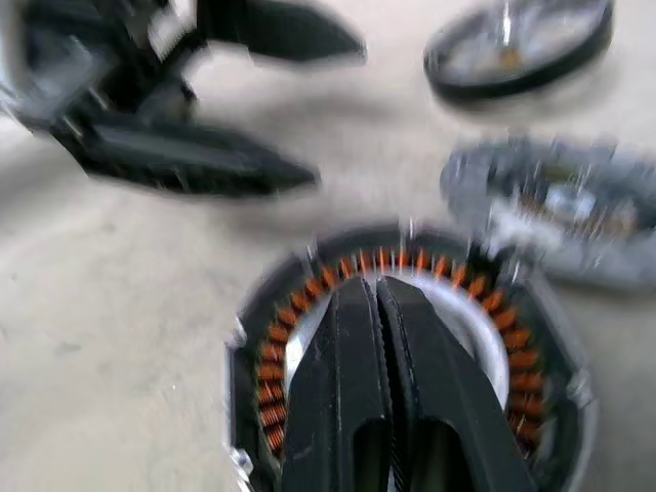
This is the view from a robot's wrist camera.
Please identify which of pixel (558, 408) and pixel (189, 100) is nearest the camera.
pixel (558, 408)

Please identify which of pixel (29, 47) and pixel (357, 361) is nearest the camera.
pixel (357, 361)

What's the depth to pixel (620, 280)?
approximately 106 mm

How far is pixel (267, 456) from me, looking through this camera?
approximately 95 mm

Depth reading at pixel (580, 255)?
approximately 112 mm

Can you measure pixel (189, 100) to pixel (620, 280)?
approximately 158 mm

